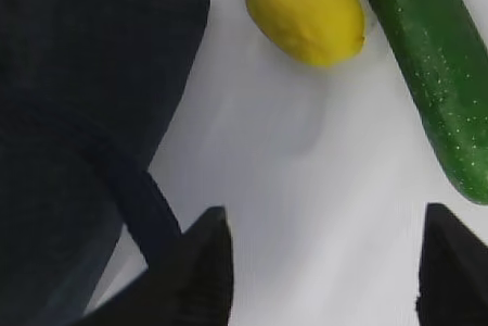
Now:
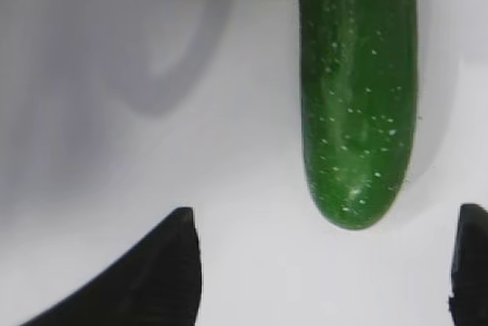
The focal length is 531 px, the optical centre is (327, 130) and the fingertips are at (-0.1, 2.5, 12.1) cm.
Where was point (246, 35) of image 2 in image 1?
[366, 103]
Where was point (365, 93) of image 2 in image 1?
[474, 104]
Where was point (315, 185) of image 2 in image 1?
[462, 181]
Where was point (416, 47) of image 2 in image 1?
out of view
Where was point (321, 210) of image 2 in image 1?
[471, 197]
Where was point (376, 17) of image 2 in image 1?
[459, 53]
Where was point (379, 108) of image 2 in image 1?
[486, 110]
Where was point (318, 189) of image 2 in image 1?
[465, 183]
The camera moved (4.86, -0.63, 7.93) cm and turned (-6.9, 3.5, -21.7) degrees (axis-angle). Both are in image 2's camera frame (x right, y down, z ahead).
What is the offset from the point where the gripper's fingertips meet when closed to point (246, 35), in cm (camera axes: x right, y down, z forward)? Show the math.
Same point in image 1: (366, 103)
Lens distortion: small
Without the rotation = (366, 103) rotated by (6.9, -3.5, 21.7) degrees = (354, 50)
Parallax in x = 354 − 246 = 108 px
Pixels from centre = 354 − 327 = 27 px
Depth = (focal length × move right − pixels from centre × move ahead) / parallax = (531 × 4.86 − 27 × 7.93) / 108 = (2580.66 − 214.11) / 108 = 2366.55 / 108 = 21.9 cm
Right of the camera = (x − centre x) × depth / focal length = (246 − 327) × 21.9 / 531 = -3.3 cm
Down from the camera = (y − centre y) × depth / focal length = (35 − 130) × 21.9 / 531 = -3.9 cm
Offset = (right, down, depth) − fingertips = (-3.3, -3.9, 21.9) − (-0.1, 2.5, 12.1) = (-3.2, -6.4, 9.8) cm
Between the fingers? no
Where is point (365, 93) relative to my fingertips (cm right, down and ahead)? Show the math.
Same point in image 1: (474, 104)
Lens distortion: small
Without the rotation = (474, 104) rotated by (6.9, -3.5, 21.7) degrees = (452, 92)
Parallax in x = 452 − 365 = 87 px
Pixels from centre = 452 − 327 = 125 px
Depth = (focal length × move right − pixels from centre × move ahead) / parallax = (531 × 4.86 − 125 × 7.93) / 87 = (2580.66 − 991.25) / 87 = 1589.41 / 87 = 18.3 cm
Right of the camera = (x − centre x) × depth / focal length = (365 − 327) × 18.3 / 531 = 1.3 cm
Down from the camera = (y − centre y) × depth / focal length = (93 − 130) × 18.3 / 531 = -1.3 cm
Offset = (right, down, depth) − fingertips = (1.3, -1.3, 18.3) − (-0.1, 2.5, 12.1) = (1.4, -3.8, 6.2) cm
Between the fingers? no
